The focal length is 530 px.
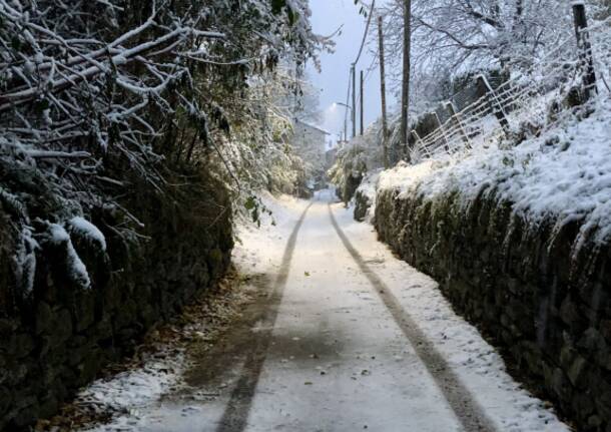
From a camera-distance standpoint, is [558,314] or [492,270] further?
[492,270]

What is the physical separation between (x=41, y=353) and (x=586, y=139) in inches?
206

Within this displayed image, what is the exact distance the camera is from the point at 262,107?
11.4 m

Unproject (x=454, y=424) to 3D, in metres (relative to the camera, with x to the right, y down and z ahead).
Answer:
(1.13, 1.59, 4.00)

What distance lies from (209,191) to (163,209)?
2.15 m

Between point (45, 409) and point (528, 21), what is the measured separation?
18.5 metres

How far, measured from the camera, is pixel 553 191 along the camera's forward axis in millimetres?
4523

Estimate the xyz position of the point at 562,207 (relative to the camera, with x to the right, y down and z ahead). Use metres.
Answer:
(2.03, -0.06, 4.14)

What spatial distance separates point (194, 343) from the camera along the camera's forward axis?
612cm

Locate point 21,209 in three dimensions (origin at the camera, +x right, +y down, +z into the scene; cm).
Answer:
(-192, -4, 355)

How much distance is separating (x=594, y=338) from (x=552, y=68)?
18.8 ft

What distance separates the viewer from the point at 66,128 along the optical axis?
14.3 ft

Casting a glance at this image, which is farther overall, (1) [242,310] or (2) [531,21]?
(2) [531,21]

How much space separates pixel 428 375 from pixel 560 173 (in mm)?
2226

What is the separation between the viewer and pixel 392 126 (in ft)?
92.2

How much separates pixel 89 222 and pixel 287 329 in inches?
123

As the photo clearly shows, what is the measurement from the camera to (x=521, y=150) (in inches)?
256

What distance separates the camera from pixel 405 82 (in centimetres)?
1773

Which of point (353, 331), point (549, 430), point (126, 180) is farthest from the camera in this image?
point (353, 331)

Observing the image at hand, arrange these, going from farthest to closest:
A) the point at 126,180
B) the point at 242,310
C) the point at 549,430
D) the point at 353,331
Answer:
the point at 242,310
the point at 353,331
the point at 126,180
the point at 549,430

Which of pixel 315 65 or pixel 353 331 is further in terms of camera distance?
pixel 315 65

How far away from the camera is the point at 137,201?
5734mm

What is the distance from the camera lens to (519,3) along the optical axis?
59.8 ft
